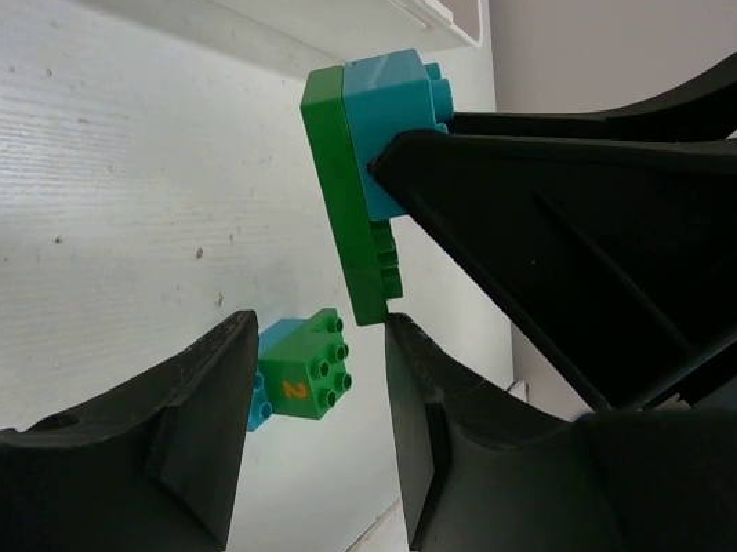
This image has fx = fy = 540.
Operator: Quick one: the green brick at 305,373 narrower than 3 cm? Reply YES or NO.
Robot: NO.
Operator: camera frame: the location of the teal lego at 394,94 relative to the green brick at 305,373, as left/right, up/down, forward/back distances? In centimetres, please. Roughly is fine.
Robot: Right by 3 cm / up by 9 cm / back by 14 cm.
